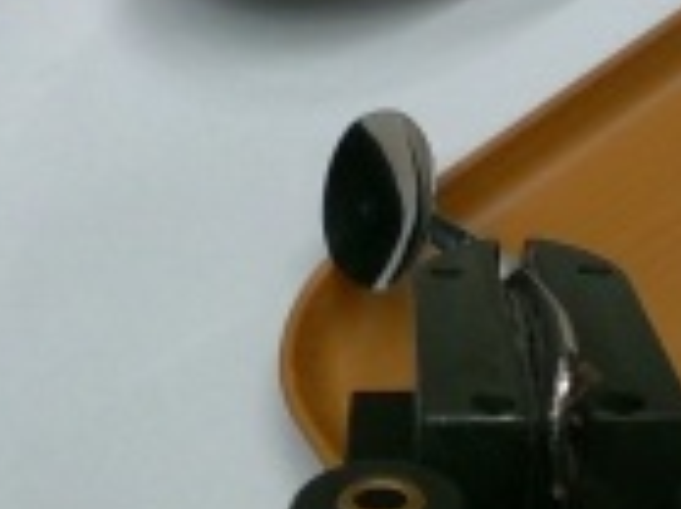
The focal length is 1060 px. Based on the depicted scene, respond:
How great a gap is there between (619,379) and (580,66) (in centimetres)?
19.6

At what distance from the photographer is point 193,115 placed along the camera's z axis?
31.2 cm

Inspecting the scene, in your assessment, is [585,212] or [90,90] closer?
[585,212]

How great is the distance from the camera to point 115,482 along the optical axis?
236mm

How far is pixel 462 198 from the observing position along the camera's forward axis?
0.790ft

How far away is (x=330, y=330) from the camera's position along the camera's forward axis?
23.1 centimetres

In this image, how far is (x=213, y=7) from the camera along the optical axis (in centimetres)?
34.4

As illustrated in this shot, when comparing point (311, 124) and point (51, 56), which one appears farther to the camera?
point (51, 56)

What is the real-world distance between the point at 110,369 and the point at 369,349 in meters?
0.07

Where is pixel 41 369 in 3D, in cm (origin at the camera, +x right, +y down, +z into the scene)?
(-7.4, 2.9, 26.8)

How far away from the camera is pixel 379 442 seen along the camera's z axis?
0.09 m

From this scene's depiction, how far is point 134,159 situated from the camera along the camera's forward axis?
1.012 ft

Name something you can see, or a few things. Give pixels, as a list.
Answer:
- metal spoon (384, 198)

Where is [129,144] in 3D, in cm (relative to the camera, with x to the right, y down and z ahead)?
(-6.1, -3.2, 31.4)

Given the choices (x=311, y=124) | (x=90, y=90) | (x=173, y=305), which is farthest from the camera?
(x=90, y=90)

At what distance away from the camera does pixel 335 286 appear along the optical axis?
23.4cm

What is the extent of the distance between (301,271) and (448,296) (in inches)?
5.81

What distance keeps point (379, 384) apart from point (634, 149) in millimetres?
79
